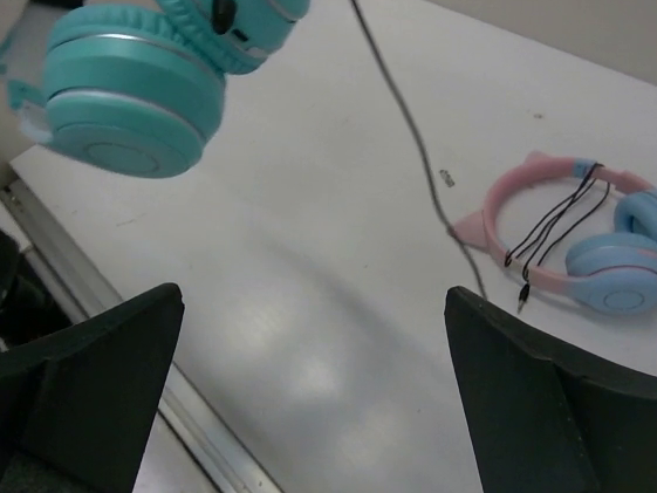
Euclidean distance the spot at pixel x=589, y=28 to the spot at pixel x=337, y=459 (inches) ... 25.7
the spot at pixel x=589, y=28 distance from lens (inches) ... 24.9
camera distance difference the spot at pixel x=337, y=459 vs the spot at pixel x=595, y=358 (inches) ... 13.2
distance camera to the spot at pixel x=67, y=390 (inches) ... 3.4
